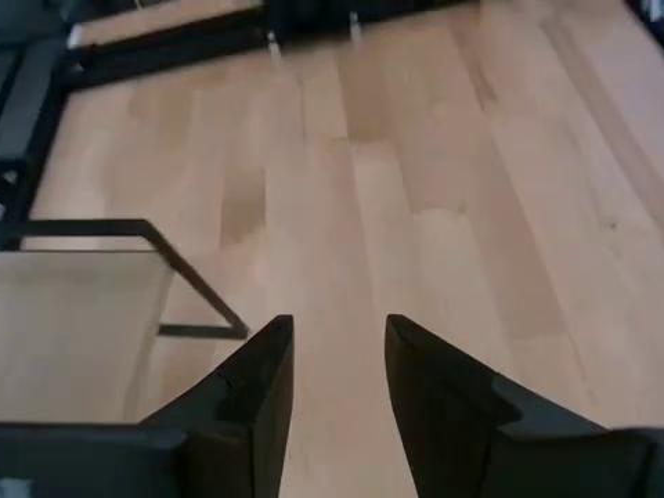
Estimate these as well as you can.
<question>From this vantage point, how far off is pixel (14, 209)? Roughly is fine. Reply in plain English.</question>
<answer>Around 50 cm.</answer>
<question>Hey, which is nearer the camera, pixel (453, 328) or pixel (86, 415)? Reply in plain English.</question>
<answer>Should be pixel (86, 415).</answer>
<question>Camera-to-pixel (620, 410) range? Roughly is fine. Reply in plain English.</question>
<answer>It's about 32 cm away.</answer>
<question>Based on this photo, what's the distance between pixel (188, 165) and pixel (86, 415)? Roughly is fine. Reply in plain English.</question>
<answer>35 cm</answer>
<question>Taking pixel (15, 382) as the closer one, how much farther is pixel (188, 165)? Roughly is fine. Reply in plain English.</question>
<answer>Approximately 28 cm.</answer>
<question>I'd like the distance from the camera to pixel (298, 257). Roughly is fine. Reply in plain English.</question>
<answer>It's 42 cm away.</answer>
<question>how far away is pixel (298, 257) from pixel (14, 209)
Roughly is fine. Reply in plain English.</question>
<answer>35 cm or so.</answer>
